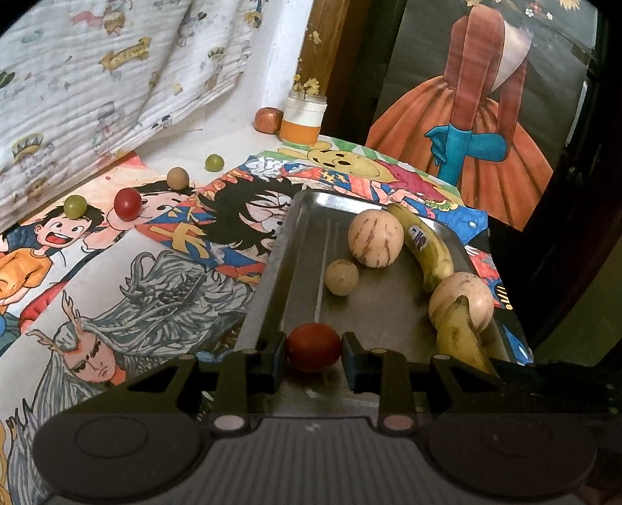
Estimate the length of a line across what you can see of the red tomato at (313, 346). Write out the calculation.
Real size ~ 2.8 cm
Endpoints: (311, 322), (316, 373)
Size in pixels = sqrt((316 - 311)**2 + (373 - 322)**2) = 51 px
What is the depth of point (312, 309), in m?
0.210
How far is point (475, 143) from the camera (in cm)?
70.1
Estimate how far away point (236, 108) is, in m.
0.517
